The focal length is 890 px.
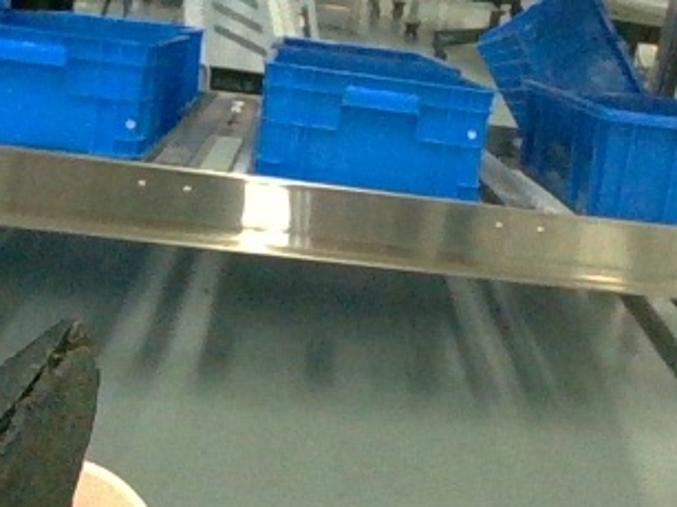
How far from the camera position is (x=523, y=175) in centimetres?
163.7

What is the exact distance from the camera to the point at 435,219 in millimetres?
1190

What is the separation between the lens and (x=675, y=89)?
192.8cm

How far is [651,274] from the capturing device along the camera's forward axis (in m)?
1.229

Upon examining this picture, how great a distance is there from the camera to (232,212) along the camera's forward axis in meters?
1.172

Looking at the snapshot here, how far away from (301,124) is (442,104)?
197 millimetres

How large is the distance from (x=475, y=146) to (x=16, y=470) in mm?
1177

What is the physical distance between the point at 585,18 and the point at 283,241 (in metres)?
0.887

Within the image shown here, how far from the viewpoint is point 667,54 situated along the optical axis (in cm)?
189.6

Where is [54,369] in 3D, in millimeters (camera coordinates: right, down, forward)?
(-29, 11, 92)

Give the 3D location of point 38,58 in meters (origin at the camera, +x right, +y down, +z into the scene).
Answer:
(-0.405, -0.266, 1.191)

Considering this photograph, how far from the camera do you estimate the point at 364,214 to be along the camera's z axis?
118.3cm

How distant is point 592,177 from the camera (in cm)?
125.7

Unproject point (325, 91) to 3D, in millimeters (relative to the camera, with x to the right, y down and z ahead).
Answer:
(-17, -223, 1193)

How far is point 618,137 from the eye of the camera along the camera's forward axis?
120.4cm

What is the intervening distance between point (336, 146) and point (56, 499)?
1141 mm
